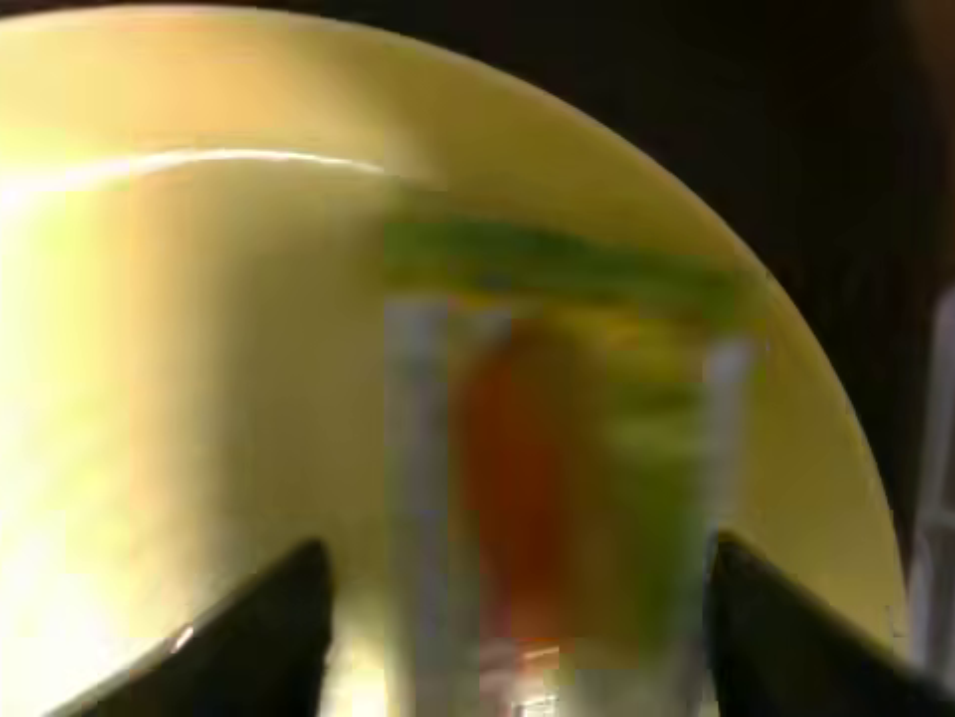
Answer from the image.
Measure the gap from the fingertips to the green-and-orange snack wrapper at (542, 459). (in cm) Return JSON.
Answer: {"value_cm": 2.0}
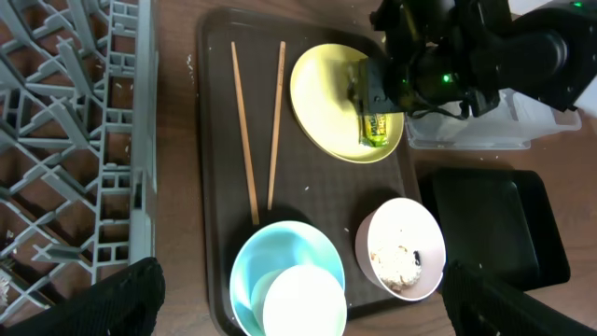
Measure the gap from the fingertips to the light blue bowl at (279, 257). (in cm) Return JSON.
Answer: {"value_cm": 25.3}
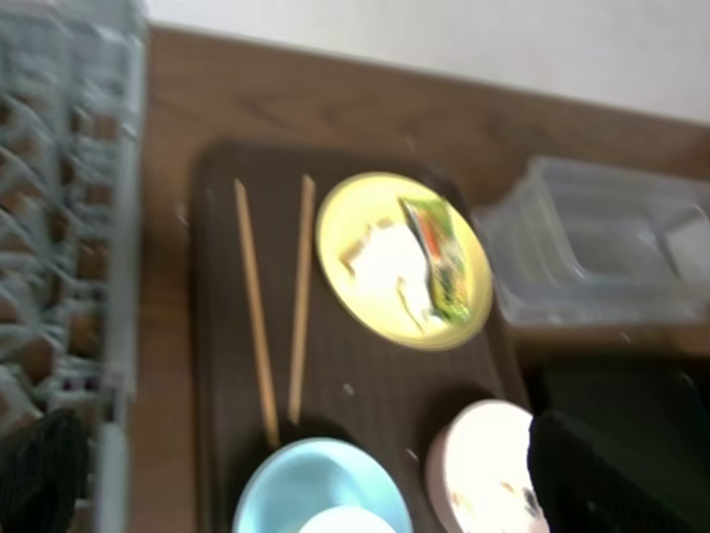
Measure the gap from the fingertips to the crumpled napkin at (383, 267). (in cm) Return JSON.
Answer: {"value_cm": 38.5}
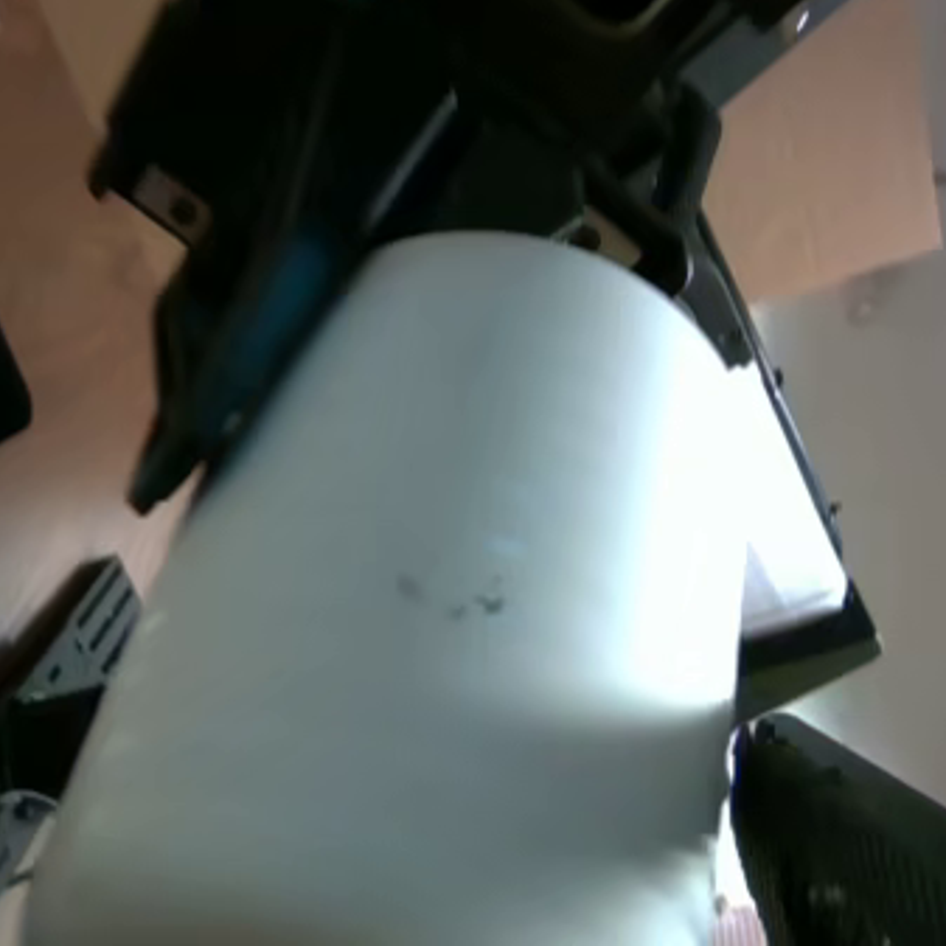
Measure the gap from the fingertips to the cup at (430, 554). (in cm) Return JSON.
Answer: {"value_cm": 2.8}
